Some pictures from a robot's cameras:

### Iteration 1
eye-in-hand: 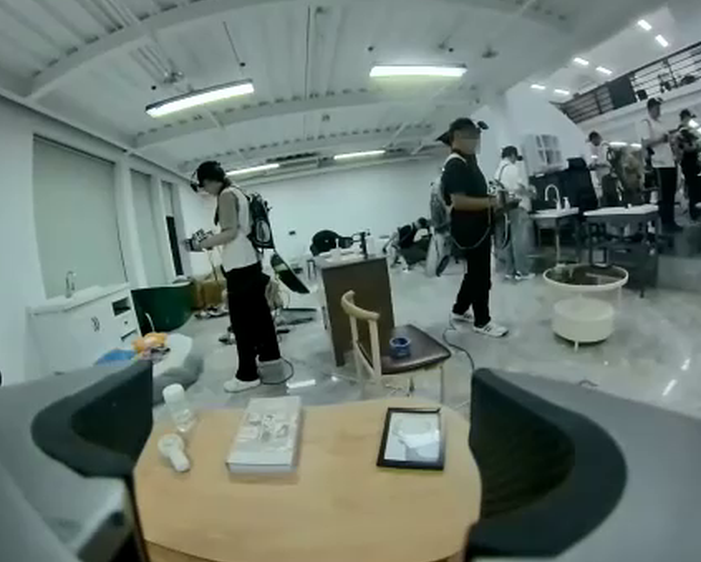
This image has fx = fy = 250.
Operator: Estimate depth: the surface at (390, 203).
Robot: 16.0 ft
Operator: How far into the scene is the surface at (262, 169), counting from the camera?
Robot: 14.4 ft

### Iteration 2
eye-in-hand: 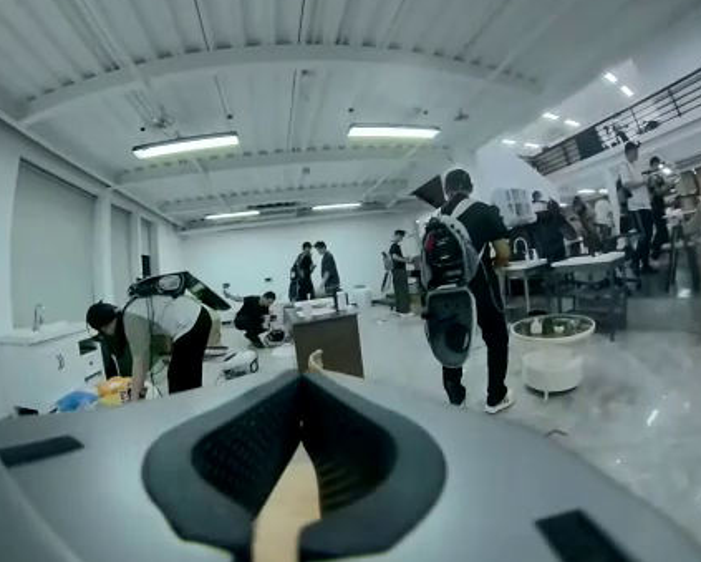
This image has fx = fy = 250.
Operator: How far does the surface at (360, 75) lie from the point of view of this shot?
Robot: 6.4 ft
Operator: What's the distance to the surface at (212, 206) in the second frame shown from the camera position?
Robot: 14.1 ft
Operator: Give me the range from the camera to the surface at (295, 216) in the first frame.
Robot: 15.3 ft
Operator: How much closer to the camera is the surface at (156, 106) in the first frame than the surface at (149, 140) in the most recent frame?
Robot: 1.3 ft
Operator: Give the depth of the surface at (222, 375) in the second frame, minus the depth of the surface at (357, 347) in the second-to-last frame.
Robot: 4.3 ft
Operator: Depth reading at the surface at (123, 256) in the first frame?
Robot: 9.1 ft
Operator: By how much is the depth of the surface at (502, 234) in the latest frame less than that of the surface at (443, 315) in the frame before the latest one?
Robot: 3.7 ft
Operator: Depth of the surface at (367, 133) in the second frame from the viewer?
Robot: 8.5 ft
